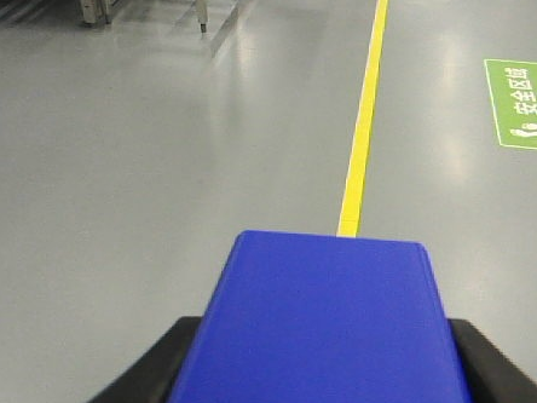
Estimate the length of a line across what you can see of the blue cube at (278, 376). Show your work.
Actual size ~ 4.4 cm
Endpoints: (178, 376), (463, 376)
Apparent size = 463 - 178 = 285 px
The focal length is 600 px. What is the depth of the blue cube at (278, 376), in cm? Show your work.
Depth = focal length * actual size / apparent size = 600 * 4.4 / 285 = 9.3 cm
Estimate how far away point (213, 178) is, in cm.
188.1
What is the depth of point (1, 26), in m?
2.764
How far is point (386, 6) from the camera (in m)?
3.180
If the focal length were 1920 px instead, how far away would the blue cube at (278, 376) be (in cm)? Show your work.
Depth = focal length * actual size / apparent size = 1920 * 4.4 / 285 = 29.6 cm
